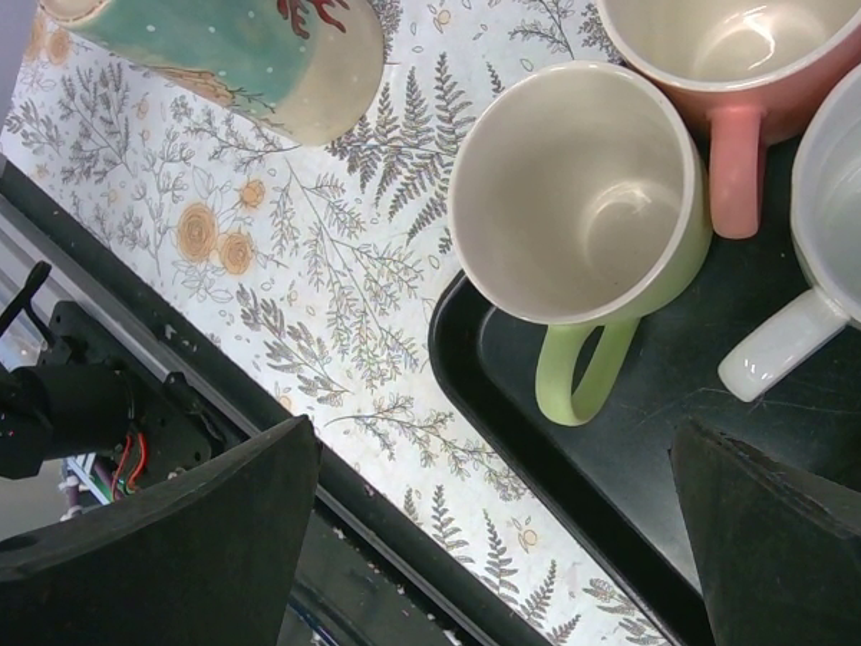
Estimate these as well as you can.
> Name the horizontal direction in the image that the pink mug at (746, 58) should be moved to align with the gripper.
left
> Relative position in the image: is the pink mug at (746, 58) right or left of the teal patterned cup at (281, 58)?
right
